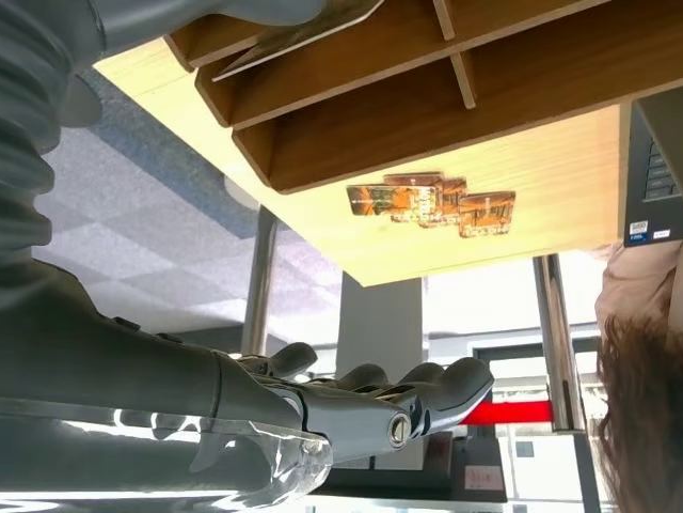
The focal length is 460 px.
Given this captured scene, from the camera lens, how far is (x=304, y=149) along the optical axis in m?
0.215

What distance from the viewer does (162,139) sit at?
5.254 ft

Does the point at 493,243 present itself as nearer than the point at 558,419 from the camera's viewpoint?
Yes

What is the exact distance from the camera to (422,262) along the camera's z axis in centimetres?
59.2

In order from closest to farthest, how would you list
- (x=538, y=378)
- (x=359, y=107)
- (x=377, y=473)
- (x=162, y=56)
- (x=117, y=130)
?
(x=359, y=107), (x=162, y=56), (x=377, y=473), (x=117, y=130), (x=538, y=378)

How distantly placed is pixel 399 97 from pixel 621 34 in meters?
0.085

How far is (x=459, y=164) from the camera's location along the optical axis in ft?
1.359

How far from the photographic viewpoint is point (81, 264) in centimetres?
250.0

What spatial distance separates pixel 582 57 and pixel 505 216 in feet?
1.109

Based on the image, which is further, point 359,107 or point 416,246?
point 416,246

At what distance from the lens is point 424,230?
1.714 ft

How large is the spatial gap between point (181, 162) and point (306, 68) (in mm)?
1636

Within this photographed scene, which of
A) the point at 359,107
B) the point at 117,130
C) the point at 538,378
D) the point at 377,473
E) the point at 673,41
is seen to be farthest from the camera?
the point at 538,378

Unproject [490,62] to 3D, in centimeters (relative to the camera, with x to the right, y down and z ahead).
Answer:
(6.0, -7.8, 18.2)

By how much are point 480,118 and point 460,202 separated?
304 mm

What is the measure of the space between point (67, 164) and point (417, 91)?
188.3cm

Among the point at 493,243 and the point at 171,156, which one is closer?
the point at 493,243

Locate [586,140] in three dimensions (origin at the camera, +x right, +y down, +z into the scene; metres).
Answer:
(0.205, -0.097, 0.375)

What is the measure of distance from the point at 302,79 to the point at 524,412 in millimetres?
1019

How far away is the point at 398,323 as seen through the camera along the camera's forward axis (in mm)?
1083

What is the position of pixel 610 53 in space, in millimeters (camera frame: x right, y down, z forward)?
(97, -72, 160)

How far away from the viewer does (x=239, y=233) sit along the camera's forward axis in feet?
7.079

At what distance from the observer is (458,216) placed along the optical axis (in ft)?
1.615
